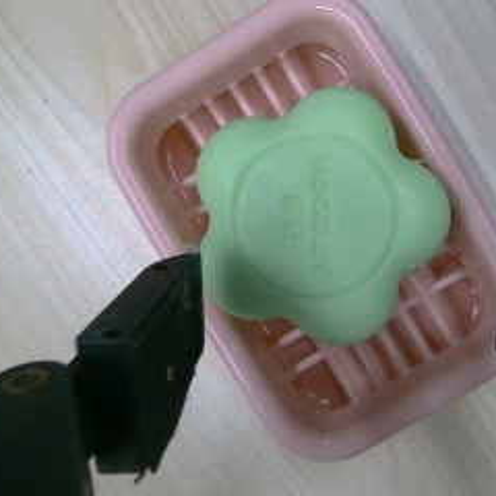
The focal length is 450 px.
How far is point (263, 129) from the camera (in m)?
0.107
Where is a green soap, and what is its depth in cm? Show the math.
Position in the image: (331, 211)
Edge pixels: (317, 92), (332, 341)
Size in the image = √((332 − 317)² + (341 − 92)²) = 249 px
True size ≈ 6.0 cm
Depth = focal length × true size ÷ size in the image = 450 × 6.0 ÷ 249 = 10.8 cm
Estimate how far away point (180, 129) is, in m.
0.144
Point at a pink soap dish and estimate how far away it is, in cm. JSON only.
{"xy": [335, 395], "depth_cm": 14.5}
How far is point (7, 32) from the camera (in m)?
0.161
